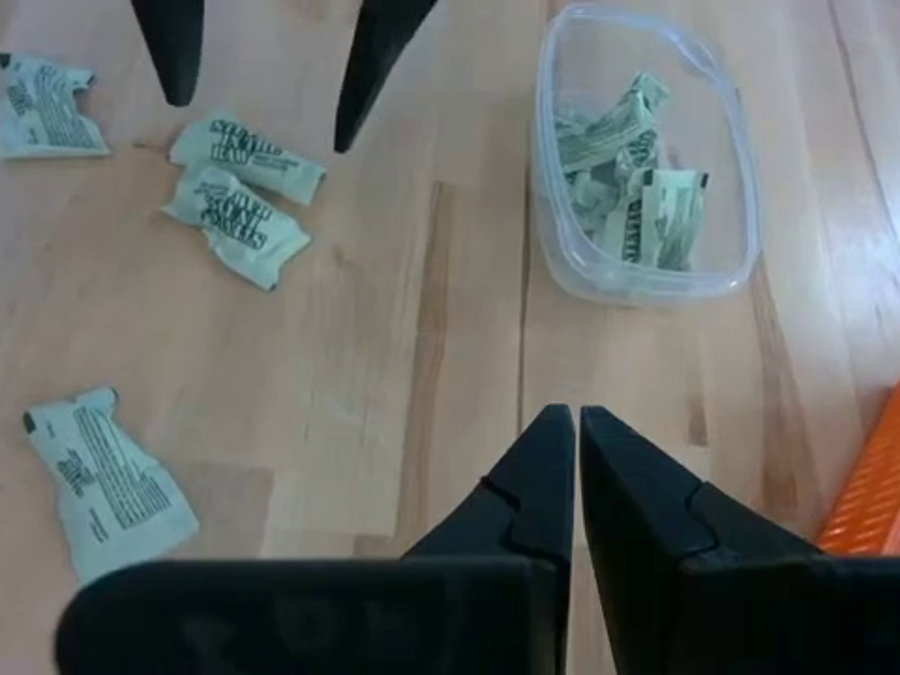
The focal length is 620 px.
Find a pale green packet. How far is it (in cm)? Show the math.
Pixel: (216, 141)
Opposite edges: (182, 132), (322, 177)
Size in the image = √((322 - 182)² + (177 - 132)²) = 147 px
Real size ≈ 5.9 cm
Distance = focal length × real size / size in the image = 620 × 5.9 / 147 = 24.9 cm
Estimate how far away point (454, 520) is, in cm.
6.7
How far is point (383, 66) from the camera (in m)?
0.202
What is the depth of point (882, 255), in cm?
34.6
